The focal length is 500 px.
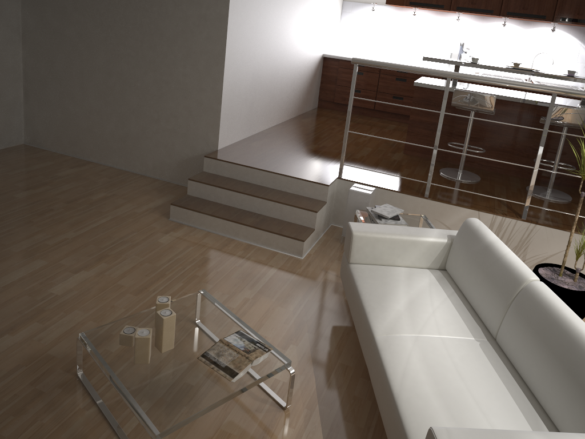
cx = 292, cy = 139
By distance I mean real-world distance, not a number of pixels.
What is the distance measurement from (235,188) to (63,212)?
1427 millimetres

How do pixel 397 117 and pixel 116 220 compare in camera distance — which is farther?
pixel 397 117

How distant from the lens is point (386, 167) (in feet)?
16.0

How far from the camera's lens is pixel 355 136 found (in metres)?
5.95

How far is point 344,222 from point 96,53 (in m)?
3.05

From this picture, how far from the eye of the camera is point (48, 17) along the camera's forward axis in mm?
5242

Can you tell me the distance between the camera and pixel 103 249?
3.63 metres

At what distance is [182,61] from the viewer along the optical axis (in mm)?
4756

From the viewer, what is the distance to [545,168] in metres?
4.96

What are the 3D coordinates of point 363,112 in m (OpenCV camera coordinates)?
(1.03, -0.39, 7.29)

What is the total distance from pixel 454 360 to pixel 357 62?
251 centimetres

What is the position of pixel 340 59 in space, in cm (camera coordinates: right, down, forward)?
(69, -115, 720)

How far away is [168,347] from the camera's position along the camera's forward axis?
2.31 m

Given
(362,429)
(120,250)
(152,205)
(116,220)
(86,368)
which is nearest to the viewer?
(362,429)

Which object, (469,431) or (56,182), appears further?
(56,182)

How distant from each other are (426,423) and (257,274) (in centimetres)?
183

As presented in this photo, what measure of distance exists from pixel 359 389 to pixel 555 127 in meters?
3.48

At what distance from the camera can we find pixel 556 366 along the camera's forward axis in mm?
1992

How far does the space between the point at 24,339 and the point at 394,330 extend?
192 centimetres

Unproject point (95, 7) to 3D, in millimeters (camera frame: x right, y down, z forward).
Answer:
(-1973, -1321, 5000)

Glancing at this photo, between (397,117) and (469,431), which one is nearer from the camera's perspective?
(469,431)

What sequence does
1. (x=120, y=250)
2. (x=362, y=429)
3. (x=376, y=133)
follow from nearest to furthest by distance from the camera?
(x=362, y=429) → (x=120, y=250) → (x=376, y=133)

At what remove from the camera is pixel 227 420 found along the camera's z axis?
7.47 ft
